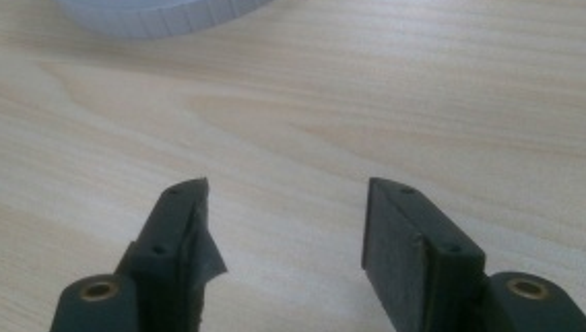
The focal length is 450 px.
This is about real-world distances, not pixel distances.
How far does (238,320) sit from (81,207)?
0.075m

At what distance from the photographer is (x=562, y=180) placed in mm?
144

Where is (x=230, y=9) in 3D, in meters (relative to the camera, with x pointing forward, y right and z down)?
(0.195, -0.028, -0.068)

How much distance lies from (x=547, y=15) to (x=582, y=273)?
0.098m

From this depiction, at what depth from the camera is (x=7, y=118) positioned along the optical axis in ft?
0.618

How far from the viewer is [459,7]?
18.5cm

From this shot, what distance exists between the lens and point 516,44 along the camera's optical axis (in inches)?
6.77

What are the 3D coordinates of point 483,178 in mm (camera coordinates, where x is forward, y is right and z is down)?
(147, 59, 4)

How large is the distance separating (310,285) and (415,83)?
3.28 inches

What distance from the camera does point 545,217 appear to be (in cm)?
13.9

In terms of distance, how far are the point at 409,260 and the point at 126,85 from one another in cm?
15.0

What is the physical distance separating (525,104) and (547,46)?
0.089 feet

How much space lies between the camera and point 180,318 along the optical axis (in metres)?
0.071

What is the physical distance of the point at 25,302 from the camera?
0.144 meters

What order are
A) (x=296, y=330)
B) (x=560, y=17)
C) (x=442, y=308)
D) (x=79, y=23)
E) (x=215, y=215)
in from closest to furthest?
(x=442, y=308)
(x=296, y=330)
(x=215, y=215)
(x=560, y=17)
(x=79, y=23)

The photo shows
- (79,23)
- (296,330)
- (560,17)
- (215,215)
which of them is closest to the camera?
(296,330)

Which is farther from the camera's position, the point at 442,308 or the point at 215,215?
the point at 215,215

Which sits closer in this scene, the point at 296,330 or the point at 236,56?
the point at 296,330

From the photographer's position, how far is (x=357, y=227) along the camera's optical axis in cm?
14.4

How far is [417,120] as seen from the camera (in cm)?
16.1

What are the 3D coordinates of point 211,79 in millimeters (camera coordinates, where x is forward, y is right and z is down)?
(184, -34, -36)

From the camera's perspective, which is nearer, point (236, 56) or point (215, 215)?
point (215, 215)

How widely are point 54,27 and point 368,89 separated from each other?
15.9 centimetres
